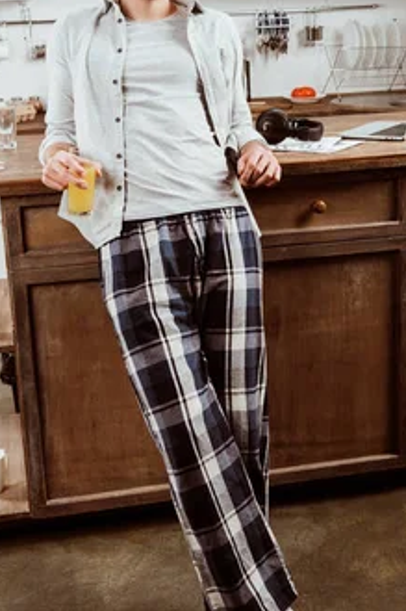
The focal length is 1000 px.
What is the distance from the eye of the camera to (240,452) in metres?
2.25

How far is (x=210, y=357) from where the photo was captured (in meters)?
2.25

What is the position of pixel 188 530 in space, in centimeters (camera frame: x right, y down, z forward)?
(-3, 48, 220)

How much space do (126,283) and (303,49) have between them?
131 inches

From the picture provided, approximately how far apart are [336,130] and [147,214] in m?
1.08

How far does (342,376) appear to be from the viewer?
114 inches

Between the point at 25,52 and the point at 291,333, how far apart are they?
282 centimetres

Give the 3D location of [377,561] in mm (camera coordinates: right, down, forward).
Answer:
(459, 671, 2704)

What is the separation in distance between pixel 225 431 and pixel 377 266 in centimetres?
84

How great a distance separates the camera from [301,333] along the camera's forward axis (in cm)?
281

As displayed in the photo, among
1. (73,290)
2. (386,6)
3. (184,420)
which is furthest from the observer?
(386,6)

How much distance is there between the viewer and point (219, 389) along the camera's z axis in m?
2.25

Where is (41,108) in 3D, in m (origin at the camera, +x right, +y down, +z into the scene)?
(-0.79, -0.96, 4.86)

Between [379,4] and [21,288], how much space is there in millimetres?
3331

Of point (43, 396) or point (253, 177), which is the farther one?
point (43, 396)

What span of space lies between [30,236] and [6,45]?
8.53 ft

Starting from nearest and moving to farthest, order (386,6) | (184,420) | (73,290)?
1. (184,420)
2. (73,290)
3. (386,6)

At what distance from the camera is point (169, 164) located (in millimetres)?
2199

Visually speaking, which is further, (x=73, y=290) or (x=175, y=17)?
(x=73, y=290)

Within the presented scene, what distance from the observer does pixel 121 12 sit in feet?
7.33

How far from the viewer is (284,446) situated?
9.56 feet

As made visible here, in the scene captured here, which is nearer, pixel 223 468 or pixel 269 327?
pixel 223 468

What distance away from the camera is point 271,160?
2273 mm
